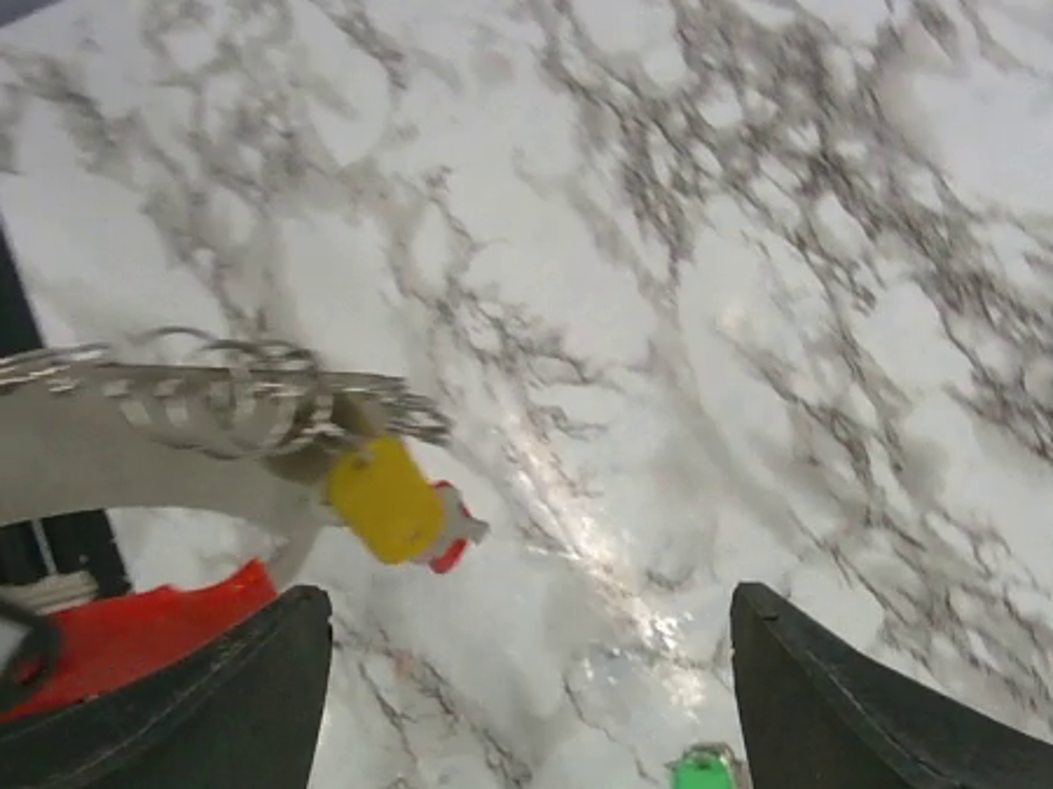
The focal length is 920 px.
depth of the yellow key	218 millimetres
the yellow key - width	22 millimetres
